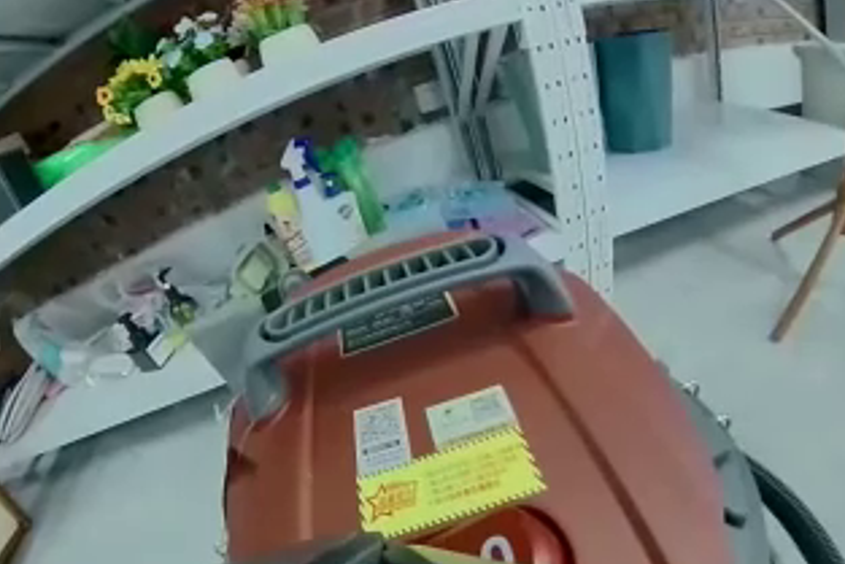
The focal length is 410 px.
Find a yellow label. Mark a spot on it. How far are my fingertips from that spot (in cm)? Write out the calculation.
Where the fingertips would meet: at (368, 534), depth ~ 10.7 cm
Yellow label: at (492, 473), depth ~ 13.1 cm
Ahead = object depth - fingertip depth = 13.1 - 10.7 = 2.4 cm
Right of the fingertips ~ 4.0 cm
Down from the fingertips ~ -0.9 cm
Straight-line distance = sqrt(ahead**2 + right**2 + down**2) = sqrt(2.4**2 + 4.0**2 + (-0.9)**2) = 4.8 cm
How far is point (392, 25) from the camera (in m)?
0.498
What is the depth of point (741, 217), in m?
0.861
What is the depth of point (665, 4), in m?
0.984
